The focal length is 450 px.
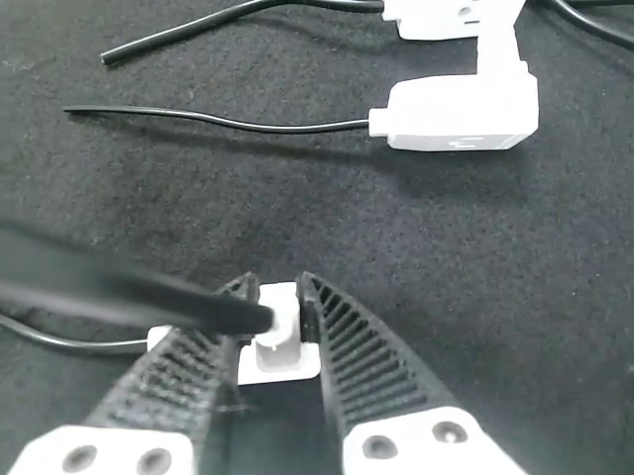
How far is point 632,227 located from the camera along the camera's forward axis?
0.162 meters

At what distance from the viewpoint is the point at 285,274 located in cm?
16.4

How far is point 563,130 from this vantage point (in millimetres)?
176

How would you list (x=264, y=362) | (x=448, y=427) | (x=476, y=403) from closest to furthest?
1. (x=448, y=427)
2. (x=264, y=362)
3. (x=476, y=403)

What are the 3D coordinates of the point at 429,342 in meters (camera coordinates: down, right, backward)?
(0.038, 0.040, -0.153)

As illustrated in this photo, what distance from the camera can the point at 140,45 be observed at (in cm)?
19.8

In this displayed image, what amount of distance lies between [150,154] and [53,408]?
0.099m

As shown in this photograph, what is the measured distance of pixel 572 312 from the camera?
6.06 inches

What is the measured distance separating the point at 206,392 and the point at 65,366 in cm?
10.0

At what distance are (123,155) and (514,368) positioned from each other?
166 millimetres

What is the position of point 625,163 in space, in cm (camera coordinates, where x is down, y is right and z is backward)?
(-2.5, 11.9, -17.0)

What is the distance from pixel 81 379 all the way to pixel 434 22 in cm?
18.9

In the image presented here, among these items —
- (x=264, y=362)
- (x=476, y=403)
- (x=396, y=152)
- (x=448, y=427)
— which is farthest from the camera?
(x=396, y=152)

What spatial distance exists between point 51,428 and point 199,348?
94 mm

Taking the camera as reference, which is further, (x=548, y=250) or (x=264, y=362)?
(x=548, y=250)

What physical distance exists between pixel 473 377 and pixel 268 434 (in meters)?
0.069

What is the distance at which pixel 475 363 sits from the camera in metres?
0.150

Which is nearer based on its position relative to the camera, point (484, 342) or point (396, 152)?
point (484, 342)

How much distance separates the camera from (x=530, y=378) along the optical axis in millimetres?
148

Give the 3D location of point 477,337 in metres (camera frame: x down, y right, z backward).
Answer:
(0.036, 0.057, -0.153)

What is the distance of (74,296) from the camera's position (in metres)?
0.051

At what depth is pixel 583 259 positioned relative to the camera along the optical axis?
15.9 centimetres

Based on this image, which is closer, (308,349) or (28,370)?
(308,349)
